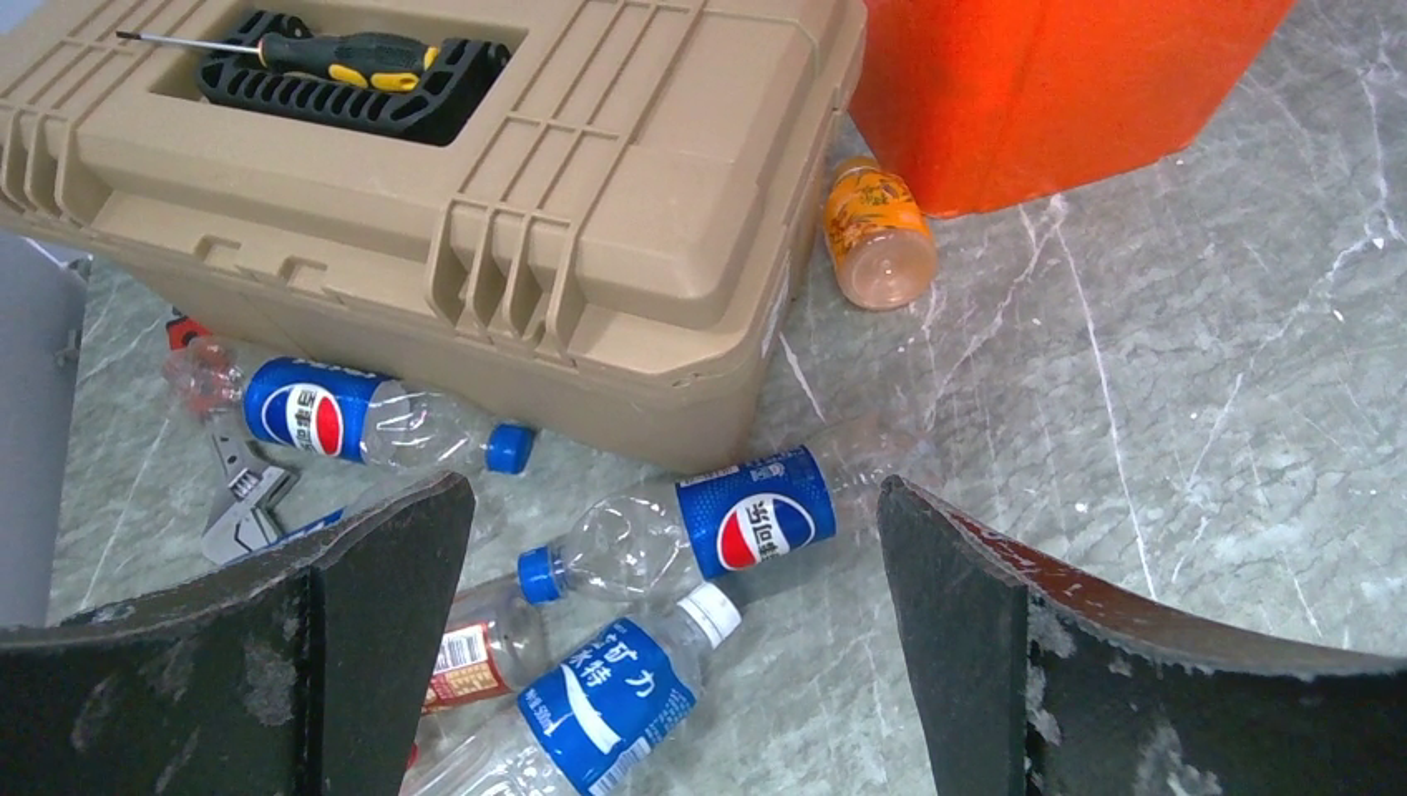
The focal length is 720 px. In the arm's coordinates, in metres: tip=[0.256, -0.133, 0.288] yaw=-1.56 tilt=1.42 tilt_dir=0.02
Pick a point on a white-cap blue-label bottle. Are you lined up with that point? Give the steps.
White-cap blue-label bottle: pixel (614, 705)
Where the gripper would land if lowered vertically: (728, 695)
Offset right in the picture ≈ -0.051 m
Offset up in the picture ≈ -0.012 m
Picture right, in the arm's axes = (cos(yaw), sin(yaw)) = (cos(-1.56), sin(-1.56)) = (0.011, -1.000)
Picture up, in the arm's axes = (-sin(yaw), cos(yaw)) = (1.000, 0.011)
Move = offset right × picture right + offset up × picture up = -0.051 × (0.011, -1.000) + (-0.012) × (1.000, 0.011) = (-0.013, 0.051) m
New position = tip + move = (0.256, -0.133) + (-0.013, 0.051) = (0.243, -0.082) m
Distance to move = √((-0.013)² + 0.051²) = 0.053 m
Lined up (within 0.02 m)? 0.053 ≥ 0.02, so no
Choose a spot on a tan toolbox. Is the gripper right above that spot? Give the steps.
Tan toolbox: pixel (498, 216)
Where the gripper would land if lowered vertically: (728, 695)
Offset right in the picture ≈ -0.078 m
Offset up in the picture ≈ 0.139 m
Picture right, in the arm's axes = (cos(yaw), sin(yaw)) = (cos(-1.56), sin(-1.56)) = (0.011, -1.000)
Picture up, in the arm's axes = (-sin(yaw), cos(yaw)) = (1.000, 0.011)
Move = offset right × picture right + offset up × picture up = -0.078 × (0.011, -1.000) + 0.139 × (1.000, 0.011) = (0.138, 0.080) m
New position = tip + move = (0.256, -0.133) + (0.138, 0.080) = (0.394, -0.053) m
Distance to move = √(0.138² + 0.080²) = 0.160 m
Lined up (within 0.02 m)? 0.160 ≥ 0.02, so no
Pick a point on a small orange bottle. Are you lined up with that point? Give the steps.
Small orange bottle: pixel (871, 241)
Where the gripper would land if lowered vertically: (728, 695)
Offset right in the picture ≈ 0.094 m
Offset up in the picture ≈ 0.247 m
Picture right, in the arm's axes = (cos(yaw), sin(yaw)) = (cos(-1.56), sin(-1.56)) = (0.011, -1.000)
Picture up, in the arm's axes = (-sin(yaw), cos(yaw)) = (1.000, 0.011)
Move = offset right × picture right + offset up × picture up = 0.094 × (0.011, -1.000) + 0.247 × (1.000, 0.011) = (0.248, -0.091) m
New position = tip + move = (0.256, -0.133) + (0.248, -0.091) = (0.504, -0.224) m
Distance to move = √(0.248² + (-0.091)²) = 0.264 m
Lined up (within 0.02 m)? 0.264 ≥ 0.02, so no
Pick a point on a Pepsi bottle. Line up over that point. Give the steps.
Pepsi bottle: pixel (755, 514)
Where the gripper would land if lowered vertically: (728, 695)
Offset right in the picture ≈ 0.018 m
Offset up in the picture ≈ 0.080 m
Picture right, in the arm's axes = (cos(yaw), sin(yaw)) = (cos(-1.56), sin(-1.56)) = (0.011, -1.000)
Picture up, in the arm's axes = (-sin(yaw), cos(yaw)) = (1.000, 0.011)
Move = offset right × picture right + offset up × picture up = 0.018 × (0.011, -1.000) + 0.080 × (1.000, 0.011) = (0.080, -0.017) m
New position = tip + move = (0.256, -0.133) + (0.080, -0.017) = (0.336, -0.150) m
Distance to move = √(0.080² + (-0.017)²) = 0.082 m
Lined up to begin with (within 0.02 m)? 0.082 ≥ 0.02, so no
